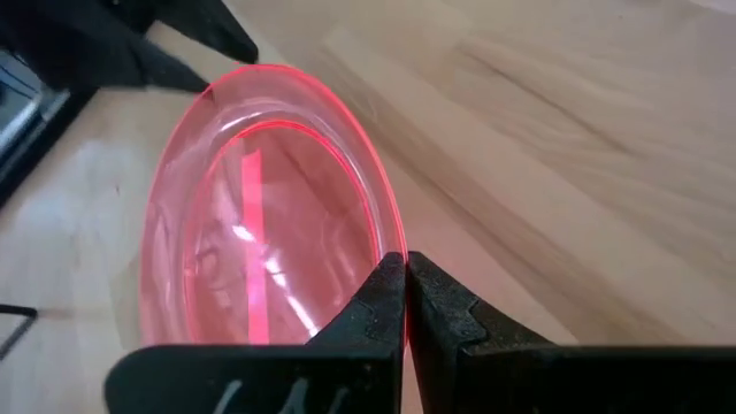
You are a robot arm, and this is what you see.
Quick one: depth of the spot at x=462, y=297, in metres?
approximately 0.077 m
what's the real distance the spot at x=462, y=297 to the spot at x=430, y=75
In metres, please.
approximately 0.172 m
Which of the spot at x=314, y=304 and the spot at x=507, y=222 is at the greater distance from the camera?
the spot at x=507, y=222
Say the depth of the spot at x=20, y=337. In metres, please.
approximately 0.345 m
